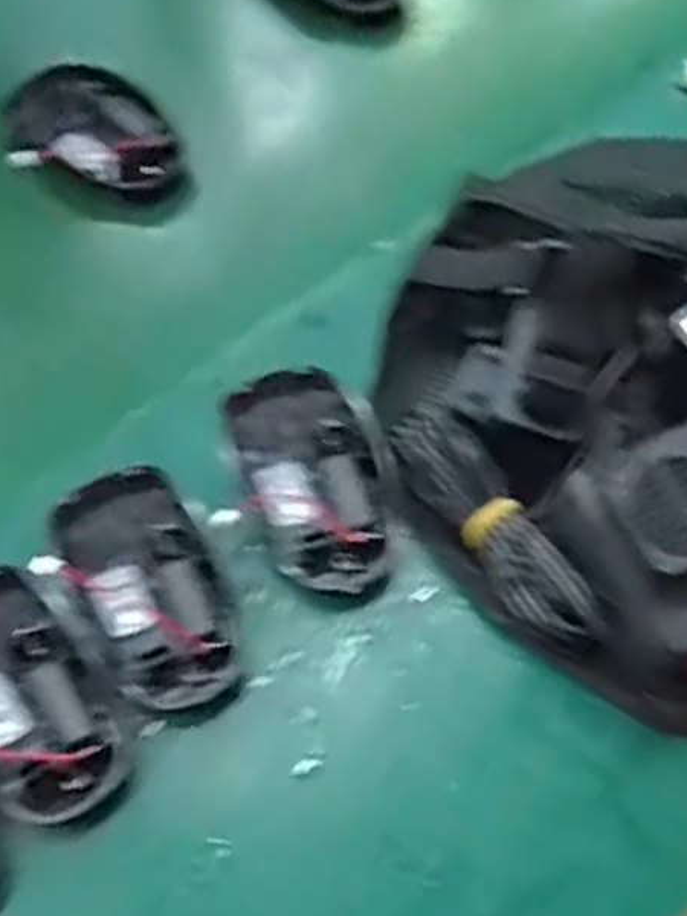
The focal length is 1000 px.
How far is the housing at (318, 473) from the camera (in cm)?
41.0
